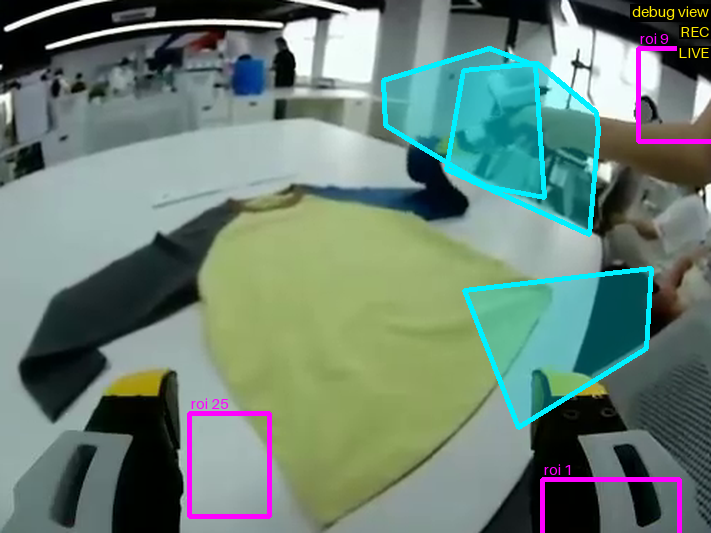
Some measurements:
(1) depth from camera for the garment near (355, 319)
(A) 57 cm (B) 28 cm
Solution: B
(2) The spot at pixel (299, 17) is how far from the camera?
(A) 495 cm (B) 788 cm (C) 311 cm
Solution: A
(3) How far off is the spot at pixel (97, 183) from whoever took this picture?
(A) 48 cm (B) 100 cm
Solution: A
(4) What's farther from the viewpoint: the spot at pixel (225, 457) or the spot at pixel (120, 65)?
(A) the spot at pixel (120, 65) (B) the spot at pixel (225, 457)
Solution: A
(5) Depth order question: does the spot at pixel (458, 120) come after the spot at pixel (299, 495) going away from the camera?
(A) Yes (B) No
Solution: A
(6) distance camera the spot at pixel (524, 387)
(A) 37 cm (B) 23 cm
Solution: B
